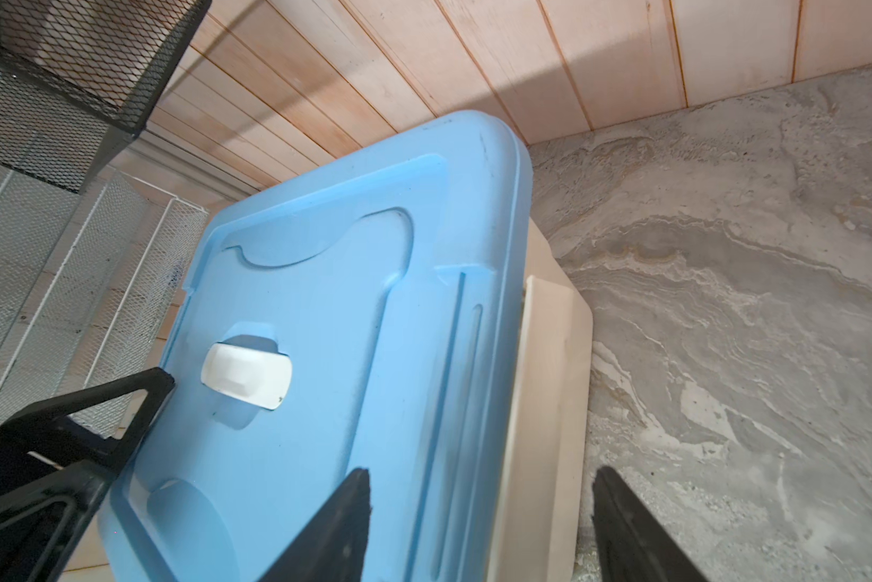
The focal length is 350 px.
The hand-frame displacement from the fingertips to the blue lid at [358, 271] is 53 mm to the left, 20 mm up and 86 mm forward.
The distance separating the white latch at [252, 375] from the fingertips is 146 mm.
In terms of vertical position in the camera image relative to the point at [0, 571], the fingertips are further up.
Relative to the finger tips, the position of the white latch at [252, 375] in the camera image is higher.
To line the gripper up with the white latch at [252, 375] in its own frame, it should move 115 mm to the left and 34 mm down.
